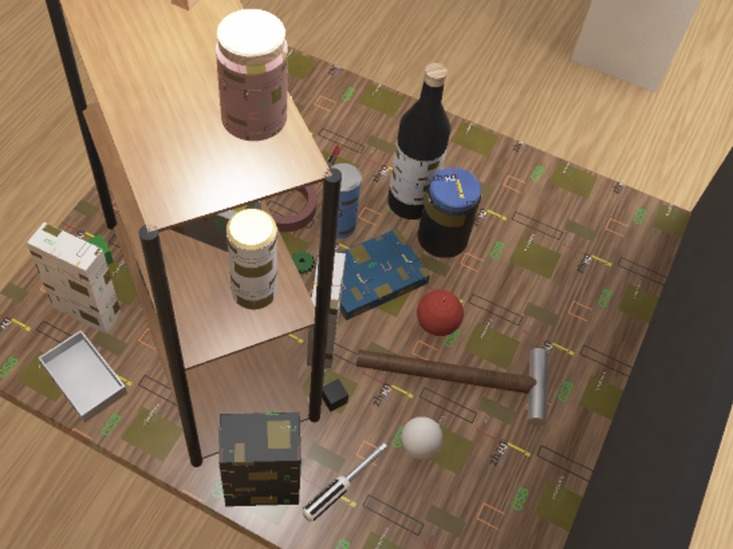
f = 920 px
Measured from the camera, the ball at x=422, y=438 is 124 cm away.
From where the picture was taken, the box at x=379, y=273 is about 140 cm away.
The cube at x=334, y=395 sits 129 cm from the camera.
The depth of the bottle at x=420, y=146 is 134 cm.
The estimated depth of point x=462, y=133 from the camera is 160 cm.
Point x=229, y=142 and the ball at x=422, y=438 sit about 56 cm from each other.
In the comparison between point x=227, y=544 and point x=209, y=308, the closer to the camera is point x=209, y=308.
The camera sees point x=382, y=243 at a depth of 143 cm.
